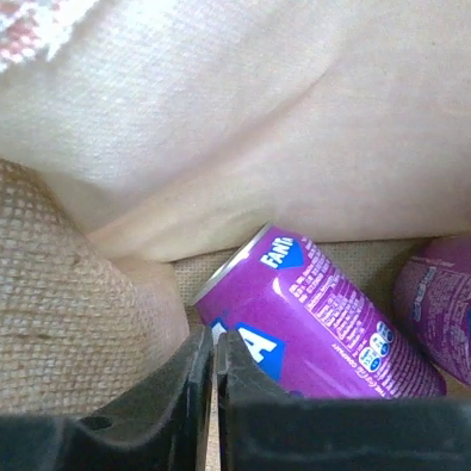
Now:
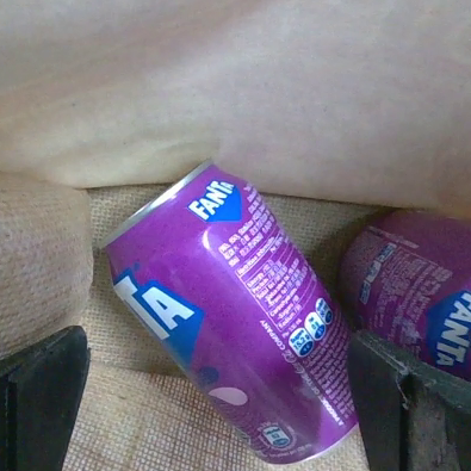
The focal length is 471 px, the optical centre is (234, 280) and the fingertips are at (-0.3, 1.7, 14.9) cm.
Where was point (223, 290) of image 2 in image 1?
[298, 323]
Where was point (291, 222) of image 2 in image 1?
[344, 263]
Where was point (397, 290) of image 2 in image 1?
[442, 303]
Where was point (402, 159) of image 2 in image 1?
[426, 195]
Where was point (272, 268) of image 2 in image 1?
[335, 300]
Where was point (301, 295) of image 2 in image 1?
[362, 320]
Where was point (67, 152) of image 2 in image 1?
[160, 234]
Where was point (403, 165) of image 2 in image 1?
[428, 199]
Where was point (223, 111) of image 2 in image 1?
[274, 182]
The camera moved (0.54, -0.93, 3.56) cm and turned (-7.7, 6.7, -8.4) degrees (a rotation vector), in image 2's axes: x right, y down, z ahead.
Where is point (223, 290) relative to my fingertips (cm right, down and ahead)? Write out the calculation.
In image 1: (298, 323)
Lens distortion: small
Without the rotation = (298, 323) rotated by (7.7, -6.7, 8.4) degrees = (240, 264)
Parallax in y = 264 - 290 = -26 px
Pixels from centre = 264 - 280 = -16 px
Depth = (focal length * move down - pixels from centre * move ahead) / parallax = (471 * (-0.93) - (-16) * 3.56) / (-26) = (-438.03 - (-56.96)) / (-26) = -381.07 / (-26) = 14.7 cm
Right of the camera = (x - centre x) * depth / focal length = (223 - 234) * 14.7 / 471 = -0.3 cm
Down from the camera = (y - centre y) * depth / focal length = (290 - 280) * 14.7 / 471 = 0.3 cm
From the fingertips = (right, down, depth) - fingertips = (-0.3, 0.3, 14.7) - (-0.3, 1.7, 14.9) = (0.0, -1.4, -0.2) cm
Is that point where the fingertips would close? maybe
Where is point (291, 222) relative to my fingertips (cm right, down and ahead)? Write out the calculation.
In image 1: (344, 263)
Lens distortion: small, but there's too little parallax to triangulate reliably
Depth by eye: about 21.3 cm
Right of the camera = (x - centre x) * depth / focal length = (291 - 234) * 21.3 / 471 = 2.6 cm
Down from the camera = (y - centre y) * depth / focal length = (222 - 280) * 21.3 / 471 = -2.6 cm
From the fingertips = (right, down, depth) - fingertips = (2.6, -2.6, 21.3) - (-0.3, 1.7, 14.9) = (2.9, -4.3, 6.4) cm
Is that point where the fingertips would close? no
